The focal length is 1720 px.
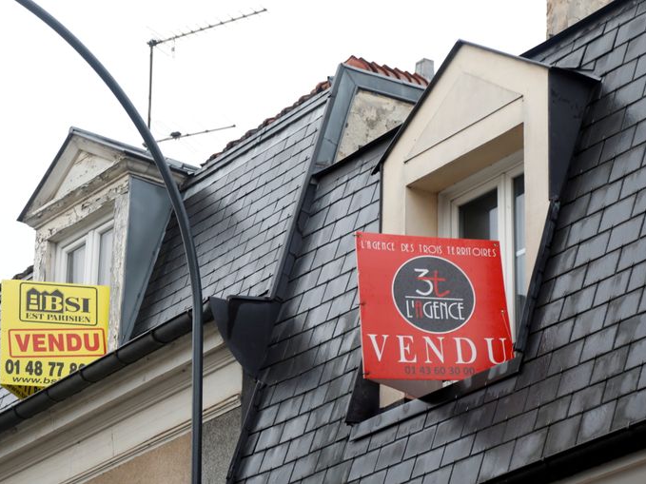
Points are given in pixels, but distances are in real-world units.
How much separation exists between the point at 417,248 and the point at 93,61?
2.83 m

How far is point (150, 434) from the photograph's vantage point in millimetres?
13706

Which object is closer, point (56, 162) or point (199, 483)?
point (199, 483)

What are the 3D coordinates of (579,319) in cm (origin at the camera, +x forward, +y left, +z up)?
(967, -145, -43)

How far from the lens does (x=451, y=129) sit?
11785mm

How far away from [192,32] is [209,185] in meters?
5.13

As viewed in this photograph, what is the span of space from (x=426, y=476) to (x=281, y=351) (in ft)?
8.67

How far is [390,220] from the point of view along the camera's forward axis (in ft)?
39.7

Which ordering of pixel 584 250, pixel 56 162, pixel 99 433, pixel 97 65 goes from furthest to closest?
pixel 56 162 → pixel 99 433 → pixel 97 65 → pixel 584 250

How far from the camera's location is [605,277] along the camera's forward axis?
9.65 metres

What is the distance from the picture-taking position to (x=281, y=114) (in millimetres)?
15514

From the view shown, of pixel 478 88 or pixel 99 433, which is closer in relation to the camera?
pixel 478 88

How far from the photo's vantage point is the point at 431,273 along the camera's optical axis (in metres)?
10.7

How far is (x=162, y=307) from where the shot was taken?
14651 millimetres

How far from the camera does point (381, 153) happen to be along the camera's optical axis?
42.1ft

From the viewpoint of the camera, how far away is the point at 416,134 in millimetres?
12151

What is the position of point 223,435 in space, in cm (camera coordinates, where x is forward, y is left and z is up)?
(1276, 74, -144)

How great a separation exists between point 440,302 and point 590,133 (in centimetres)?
141

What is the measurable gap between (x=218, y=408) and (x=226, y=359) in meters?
0.38

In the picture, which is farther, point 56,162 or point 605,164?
point 56,162

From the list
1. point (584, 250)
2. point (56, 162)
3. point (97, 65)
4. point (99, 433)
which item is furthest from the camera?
point (56, 162)

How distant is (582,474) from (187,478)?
4.84m

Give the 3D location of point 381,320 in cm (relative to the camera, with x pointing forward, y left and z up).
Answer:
(1048, -35, -48)
